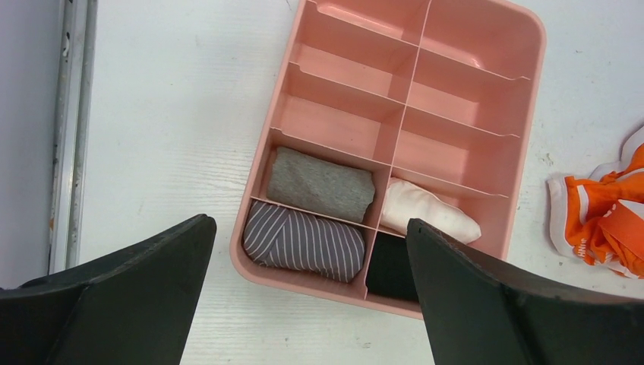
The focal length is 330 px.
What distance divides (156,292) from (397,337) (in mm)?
318

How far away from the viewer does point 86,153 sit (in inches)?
12.70

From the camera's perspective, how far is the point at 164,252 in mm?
104

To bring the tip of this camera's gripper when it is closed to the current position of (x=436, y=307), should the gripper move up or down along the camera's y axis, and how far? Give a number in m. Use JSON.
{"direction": "down", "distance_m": 0.024}

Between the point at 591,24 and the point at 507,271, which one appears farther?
the point at 591,24

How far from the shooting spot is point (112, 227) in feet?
1.051

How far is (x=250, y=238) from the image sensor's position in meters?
0.275

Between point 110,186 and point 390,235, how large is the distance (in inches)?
10.90

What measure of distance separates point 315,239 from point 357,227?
0.155 ft

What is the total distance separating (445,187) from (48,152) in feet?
1.367

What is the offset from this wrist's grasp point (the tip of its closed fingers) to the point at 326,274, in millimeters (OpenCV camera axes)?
(10, 61, 145)

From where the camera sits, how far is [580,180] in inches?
14.94

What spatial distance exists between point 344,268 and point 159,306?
0.675 feet

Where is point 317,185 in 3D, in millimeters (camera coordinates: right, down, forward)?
(-2, -1, 306)

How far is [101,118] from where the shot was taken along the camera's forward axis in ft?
1.070

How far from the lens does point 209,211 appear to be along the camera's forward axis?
33.6cm

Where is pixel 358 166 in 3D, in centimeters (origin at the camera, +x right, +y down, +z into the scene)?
(3.7, -2.0, 32.1)

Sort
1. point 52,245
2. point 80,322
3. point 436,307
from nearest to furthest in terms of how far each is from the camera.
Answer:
point 80,322, point 436,307, point 52,245

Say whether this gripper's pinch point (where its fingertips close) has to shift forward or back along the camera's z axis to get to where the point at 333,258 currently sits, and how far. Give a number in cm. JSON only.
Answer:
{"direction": "forward", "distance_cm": 13.9}

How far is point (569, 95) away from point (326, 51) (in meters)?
0.319

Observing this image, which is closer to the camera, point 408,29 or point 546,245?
point 408,29

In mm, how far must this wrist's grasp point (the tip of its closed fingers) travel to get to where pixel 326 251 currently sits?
144

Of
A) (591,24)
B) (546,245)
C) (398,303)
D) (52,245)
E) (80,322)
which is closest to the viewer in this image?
(80,322)

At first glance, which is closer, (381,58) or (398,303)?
(398,303)

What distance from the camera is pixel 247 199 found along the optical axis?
25.8 cm

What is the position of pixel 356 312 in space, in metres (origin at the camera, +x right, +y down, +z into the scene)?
(0.039, 0.134, 0.352)

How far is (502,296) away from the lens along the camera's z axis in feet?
0.230
